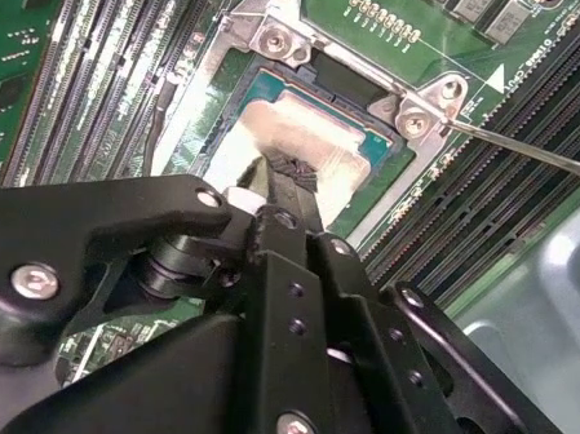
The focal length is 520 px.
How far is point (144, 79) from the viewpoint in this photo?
14.5 centimetres

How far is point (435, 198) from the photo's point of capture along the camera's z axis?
170mm

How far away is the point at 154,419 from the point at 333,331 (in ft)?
0.168

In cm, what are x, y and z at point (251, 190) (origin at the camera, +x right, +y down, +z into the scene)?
(-1.1, -0.8, 14.9)

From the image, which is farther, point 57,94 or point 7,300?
point 57,94

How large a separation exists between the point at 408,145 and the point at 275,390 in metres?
0.108

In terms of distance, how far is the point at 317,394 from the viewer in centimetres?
7.1

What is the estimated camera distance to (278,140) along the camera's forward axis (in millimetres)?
151

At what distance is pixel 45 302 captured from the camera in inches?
2.52

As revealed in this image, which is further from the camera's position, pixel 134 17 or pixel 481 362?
pixel 134 17

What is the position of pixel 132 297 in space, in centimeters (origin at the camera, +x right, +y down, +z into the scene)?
(-3.2, 1.6, 10.2)

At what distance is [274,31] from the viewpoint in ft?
0.447

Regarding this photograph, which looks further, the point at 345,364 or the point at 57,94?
the point at 57,94

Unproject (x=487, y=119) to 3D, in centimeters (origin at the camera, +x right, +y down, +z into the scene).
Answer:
(5.8, -2.9, 15.7)

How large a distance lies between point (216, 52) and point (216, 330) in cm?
8.8

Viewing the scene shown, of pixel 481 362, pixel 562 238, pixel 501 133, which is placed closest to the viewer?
pixel 481 362

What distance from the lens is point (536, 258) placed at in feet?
0.599

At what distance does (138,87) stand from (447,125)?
0.090m

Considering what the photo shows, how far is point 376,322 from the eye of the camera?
0.098 meters

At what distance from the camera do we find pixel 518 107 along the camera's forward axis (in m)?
0.150

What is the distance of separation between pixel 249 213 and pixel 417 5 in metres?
0.071

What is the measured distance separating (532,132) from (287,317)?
11.0cm

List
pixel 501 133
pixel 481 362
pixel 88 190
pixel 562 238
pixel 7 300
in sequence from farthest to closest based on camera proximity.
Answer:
1. pixel 562 238
2. pixel 501 133
3. pixel 481 362
4. pixel 88 190
5. pixel 7 300
